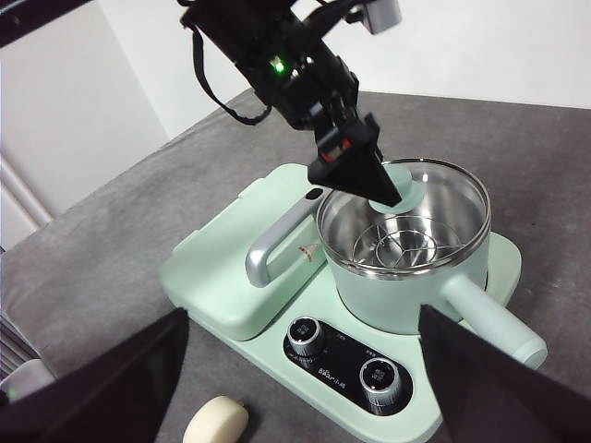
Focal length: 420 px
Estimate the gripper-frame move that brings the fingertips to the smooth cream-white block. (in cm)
7.7 centimeters left, 24.2 centimeters down, 19.1 centimeters forward.
